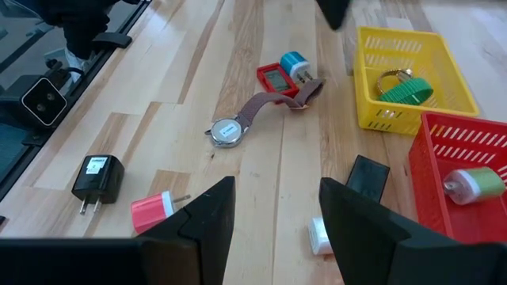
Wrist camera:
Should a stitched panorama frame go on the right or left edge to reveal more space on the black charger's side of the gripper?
left
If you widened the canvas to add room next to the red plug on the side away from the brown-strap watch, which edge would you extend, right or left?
left
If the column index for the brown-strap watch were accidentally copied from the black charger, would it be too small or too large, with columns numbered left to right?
too small
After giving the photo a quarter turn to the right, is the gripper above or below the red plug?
below
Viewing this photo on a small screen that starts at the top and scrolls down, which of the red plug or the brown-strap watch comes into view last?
the red plug
